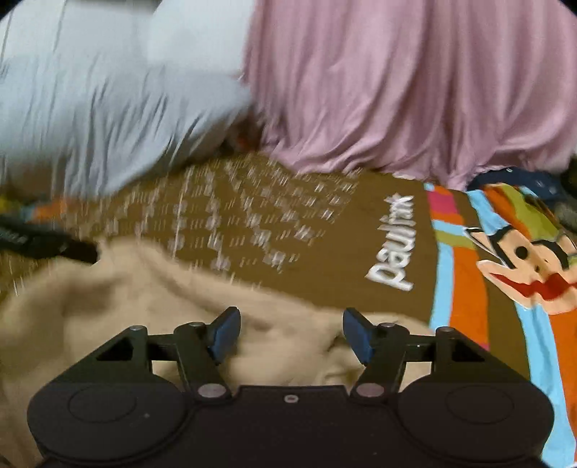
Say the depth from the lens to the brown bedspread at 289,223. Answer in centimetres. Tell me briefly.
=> The depth of the brown bedspread at 289,223 is 50.0 centimeters.
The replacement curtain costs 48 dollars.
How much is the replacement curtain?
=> 48 dollars
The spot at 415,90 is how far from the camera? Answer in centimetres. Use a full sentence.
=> The spot at 415,90 lies at roughly 82.1 centimeters from the camera.
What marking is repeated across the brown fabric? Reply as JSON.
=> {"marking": "small white motifs"}
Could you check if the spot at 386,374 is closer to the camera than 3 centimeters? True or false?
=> false
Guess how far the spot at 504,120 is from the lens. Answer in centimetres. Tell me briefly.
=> The spot at 504,120 is at a depth of 75.6 centimeters.
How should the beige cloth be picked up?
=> Pinch a raised fold of the beige cloth and lift it gently, without catching the bedspread beneath.
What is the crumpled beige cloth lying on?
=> The brown patterned bedspread
